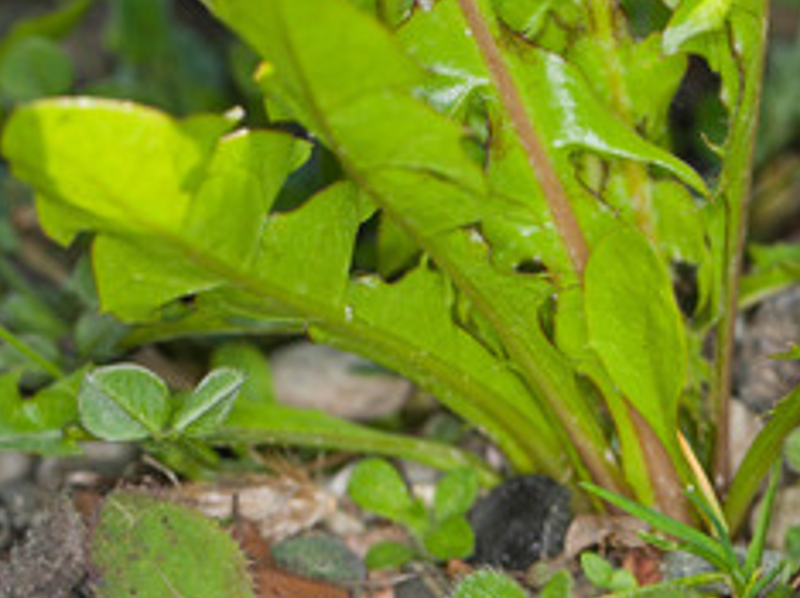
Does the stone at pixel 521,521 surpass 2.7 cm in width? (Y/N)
N.
